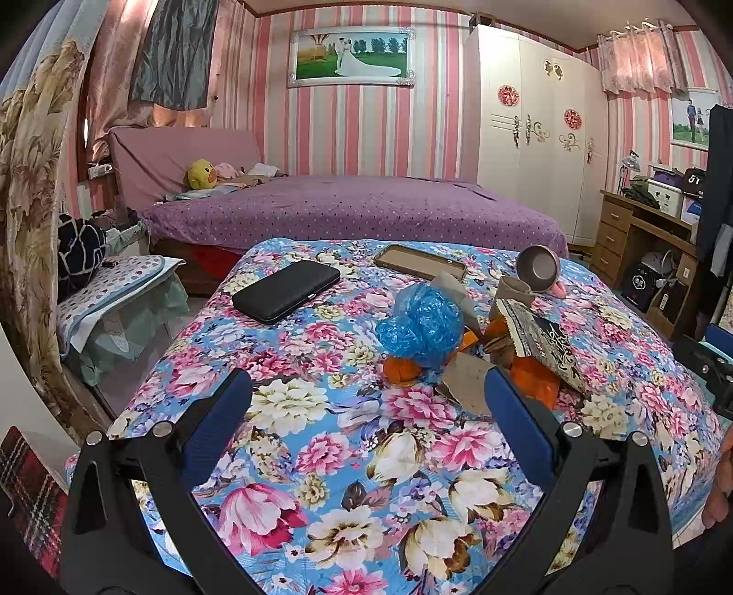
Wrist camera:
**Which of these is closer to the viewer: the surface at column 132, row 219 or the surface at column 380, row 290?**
The surface at column 380, row 290.

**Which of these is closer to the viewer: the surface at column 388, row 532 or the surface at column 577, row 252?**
The surface at column 388, row 532.

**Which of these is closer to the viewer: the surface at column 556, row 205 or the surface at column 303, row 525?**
The surface at column 303, row 525.

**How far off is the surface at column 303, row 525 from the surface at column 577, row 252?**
Roughly 3160 millimeters.

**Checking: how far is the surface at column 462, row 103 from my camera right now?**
Roughly 2368 millimeters.

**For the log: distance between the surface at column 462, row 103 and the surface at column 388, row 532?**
Roughly 3237 millimeters.

